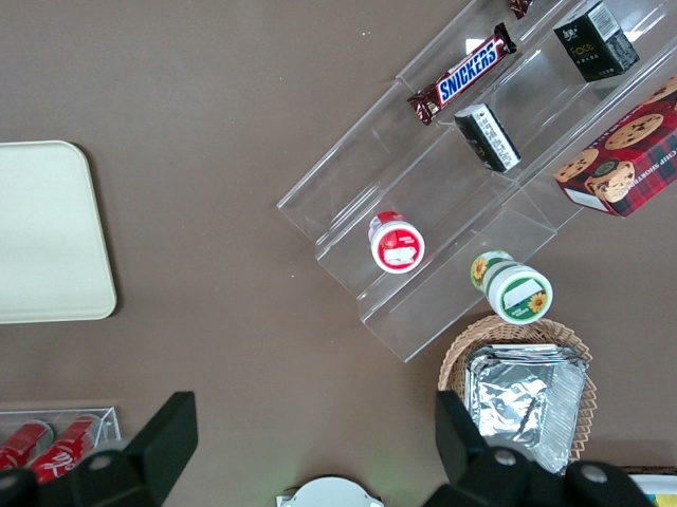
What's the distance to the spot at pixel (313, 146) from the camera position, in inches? Approximately 22.3in.
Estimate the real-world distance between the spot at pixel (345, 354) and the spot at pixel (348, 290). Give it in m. Approximately 0.107m.
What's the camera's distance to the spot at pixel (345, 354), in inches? Approximately 25.8in.
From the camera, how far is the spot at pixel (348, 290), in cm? Approximately 62.6cm.
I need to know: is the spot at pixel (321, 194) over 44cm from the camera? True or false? True.
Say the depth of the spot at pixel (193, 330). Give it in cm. Approximately 64.6cm.
